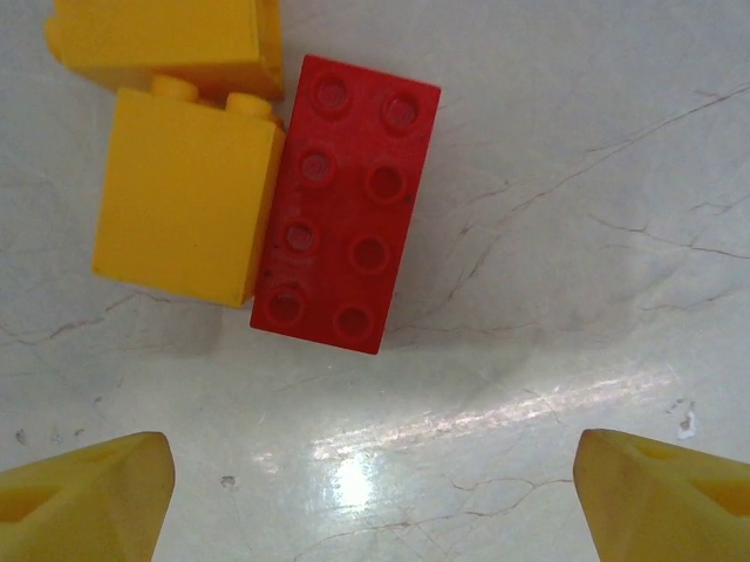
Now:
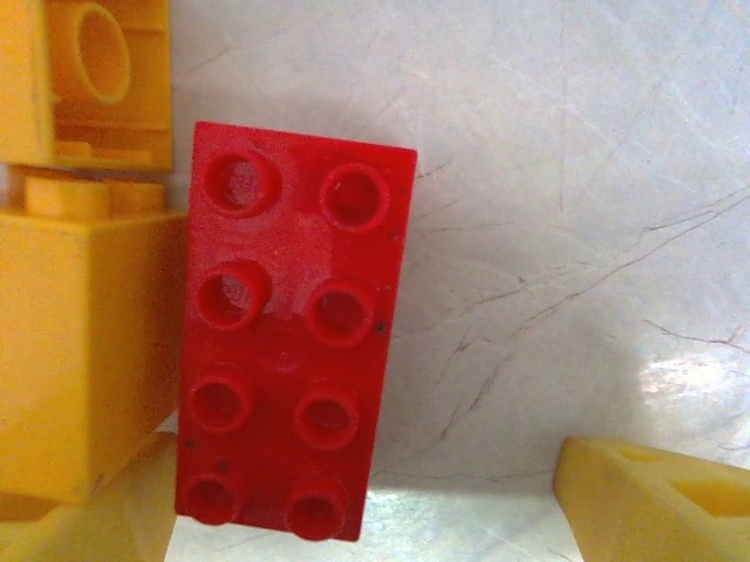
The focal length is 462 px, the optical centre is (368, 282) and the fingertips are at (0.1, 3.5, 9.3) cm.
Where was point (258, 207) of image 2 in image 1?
[338, 114]
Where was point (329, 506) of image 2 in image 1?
[364, 315]
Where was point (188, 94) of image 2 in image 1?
[287, 44]
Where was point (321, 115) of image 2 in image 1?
[376, 62]
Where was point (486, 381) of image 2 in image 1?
[481, 255]
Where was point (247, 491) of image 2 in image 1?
[310, 301]
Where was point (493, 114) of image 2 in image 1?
[489, 68]
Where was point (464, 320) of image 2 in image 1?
[467, 210]
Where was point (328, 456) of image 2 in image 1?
[367, 279]
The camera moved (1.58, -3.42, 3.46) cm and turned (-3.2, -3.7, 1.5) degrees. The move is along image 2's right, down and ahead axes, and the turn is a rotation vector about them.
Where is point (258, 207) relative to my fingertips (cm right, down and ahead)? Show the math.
Same point in image 1: (338, 114)
Lens distortion: small
With the camera's turn undone = (338, 114) rotated by (3.2, 3.7, -1.5) degrees = (363, 85)
Shift in y = 85 − 207 = -122 px
Pixels from centre = 85 − 282 = -197 px
Depth = (focal length × move down − pixels from centre × move ahead) ÷ shift = (462 × (-3.42) − (-197) × 3.46) ÷ (-122) = (-1580.04 − (-681.62)) ÷ (-122) = -898.42 ÷ (-122) = 7.4 cm
Right of the camera = (x − centre x) × depth ÷ focal length = (258 − 368) × 7.4 ÷ 462 = -1.8 cm
Down from the camera = (y − centre y) × depth ÷ focal length = (207 − 282) × 7.4 ÷ 462 = -1.2 cm
Offset = (right, down, depth) − fingertips = (-1.8, -1.2, 7.4) − (0.1, 3.5, 9.3) = (-1.9, -4.7, -1.9) cm
Would closing now pinch that exact spot? no
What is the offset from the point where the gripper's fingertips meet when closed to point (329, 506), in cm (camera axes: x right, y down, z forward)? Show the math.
Same point in image 1: (364, 315)
Lens distortion: small
With the camera's turn undone = (364, 315) rotated by (3.2, 3.7, -1.5) degrees = (394, 289)
Shift in y = 289 − 506 = -217 px
Pixels from centre = 289 − 282 = 7 px
Depth = (focal length × move down − pixels from centre × move ahead) ÷ shift = (462 × (-3.42) − 7 × 3.46) ÷ (-217) = (-1580.04 − 24.22) ÷ (-217) = -1604.26 ÷ (-217) = 7.4 cm
Right of the camera = (x − centre x) × depth ÷ focal length = (329 − 368) × 7.4 ÷ 462 = -0.6 cm
Down from the camera = (y − centre y) × depth ÷ focal length = (506 − 282) × 7.4 ÷ 462 = 3.6 cm
Offset = (right, down, depth) − fingertips = (-0.6, 3.6, 7.4) − (0.1, 3.5, 9.3) = (-0.7, 0.1, -1.9) cm
Would closing now pinch that exact spot? yes
